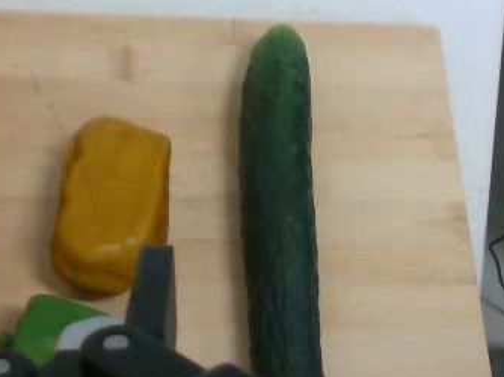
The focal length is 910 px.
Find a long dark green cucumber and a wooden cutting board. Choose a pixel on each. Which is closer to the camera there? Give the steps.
Long dark green cucumber: at (278, 229), depth ≈ 44.6 cm
Wooden cutting board: at (30, 76), depth ≈ 51.1 cm
Depths: 44.6 < 51.1
Closer: long dark green cucumber
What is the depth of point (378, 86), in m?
0.530
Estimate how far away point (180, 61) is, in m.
0.525
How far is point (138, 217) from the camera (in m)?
0.430
